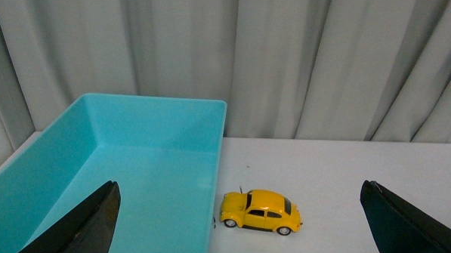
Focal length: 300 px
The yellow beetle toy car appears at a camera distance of 37.6 cm.
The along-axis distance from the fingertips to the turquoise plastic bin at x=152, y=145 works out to 36.4 cm.
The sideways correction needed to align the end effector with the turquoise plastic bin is 10.8 cm left.
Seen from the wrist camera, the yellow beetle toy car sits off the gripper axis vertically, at 21.6 cm down.
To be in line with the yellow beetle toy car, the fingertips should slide 6.2 cm right.
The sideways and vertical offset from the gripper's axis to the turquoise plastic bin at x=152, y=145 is 10.8 cm left and 23.7 cm down.
